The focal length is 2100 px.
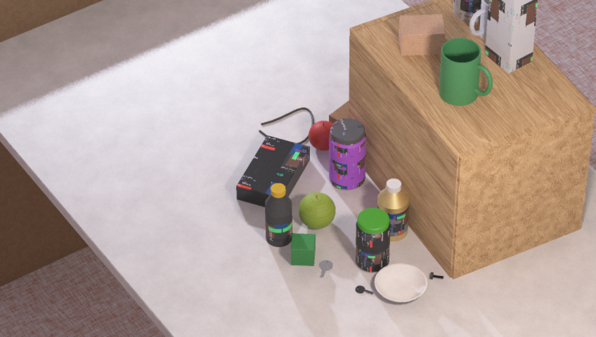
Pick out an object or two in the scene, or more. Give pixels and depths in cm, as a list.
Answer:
- bowl (400, 282): 424.1 cm
- bottle (278, 217): 426.3 cm

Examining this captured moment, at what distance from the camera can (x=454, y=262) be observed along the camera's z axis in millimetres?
4218

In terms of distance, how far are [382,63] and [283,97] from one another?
0.484 m

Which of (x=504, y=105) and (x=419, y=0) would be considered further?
(x=419, y=0)

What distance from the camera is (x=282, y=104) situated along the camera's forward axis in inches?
182.83

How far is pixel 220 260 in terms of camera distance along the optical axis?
429.5 centimetres

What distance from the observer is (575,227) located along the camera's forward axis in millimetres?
4341

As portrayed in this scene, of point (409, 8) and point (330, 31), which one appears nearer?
point (409, 8)

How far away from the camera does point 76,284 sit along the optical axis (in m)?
5.299

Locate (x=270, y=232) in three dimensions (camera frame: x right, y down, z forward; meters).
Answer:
(-0.056, 0.131, 4.299)

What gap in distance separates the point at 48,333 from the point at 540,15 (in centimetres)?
180.3

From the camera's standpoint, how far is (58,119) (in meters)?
4.615

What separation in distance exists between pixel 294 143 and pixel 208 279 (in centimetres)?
40.4

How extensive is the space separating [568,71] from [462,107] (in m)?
1.815

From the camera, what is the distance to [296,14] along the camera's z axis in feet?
15.992

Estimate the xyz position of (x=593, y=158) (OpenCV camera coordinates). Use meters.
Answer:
(0.793, -0.027, 5.622)

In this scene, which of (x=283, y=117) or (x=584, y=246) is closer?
(x=584, y=246)

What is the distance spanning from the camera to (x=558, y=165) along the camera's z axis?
418.1 cm
